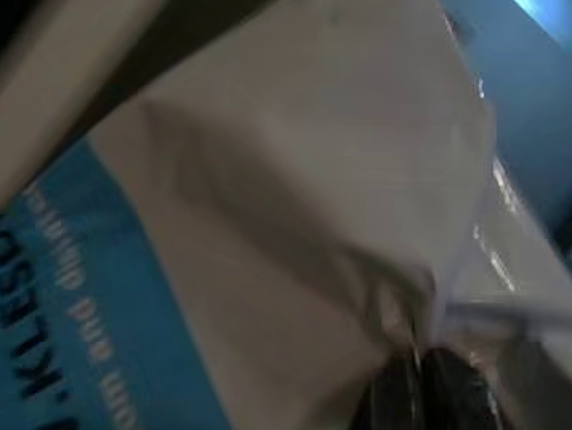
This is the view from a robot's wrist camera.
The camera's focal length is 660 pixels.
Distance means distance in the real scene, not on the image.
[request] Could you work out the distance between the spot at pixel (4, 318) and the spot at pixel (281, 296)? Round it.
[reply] ~6cm
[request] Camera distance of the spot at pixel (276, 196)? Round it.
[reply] ~12cm
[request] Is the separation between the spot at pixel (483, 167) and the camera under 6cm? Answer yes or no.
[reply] No
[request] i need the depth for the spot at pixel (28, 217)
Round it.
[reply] ~13cm
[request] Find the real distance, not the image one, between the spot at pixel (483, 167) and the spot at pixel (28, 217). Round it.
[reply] ~9cm
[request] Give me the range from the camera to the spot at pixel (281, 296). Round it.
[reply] ~11cm
